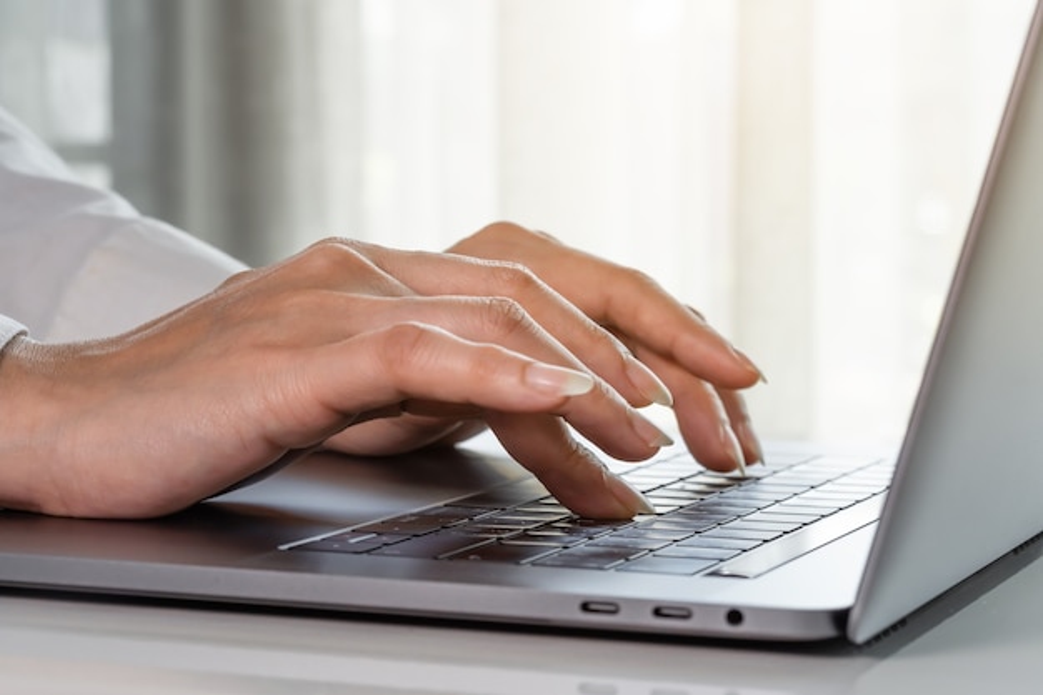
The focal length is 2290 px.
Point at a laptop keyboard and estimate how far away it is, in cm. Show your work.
Position in the image: (645, 544)
Edge pixels: (290, 549), (880, 504)
Size in the image = √((880 − 290)² + (549 − 504)²) = 592 px
True size ≈ 15.5 cm
Distance from the camera = focal length × true size ÷ size in the image = 2290 × 15.5 ÷ 592 = 60.0 cm
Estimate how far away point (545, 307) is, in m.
0.666
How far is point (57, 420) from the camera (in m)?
0.620
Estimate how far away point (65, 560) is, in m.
0.547
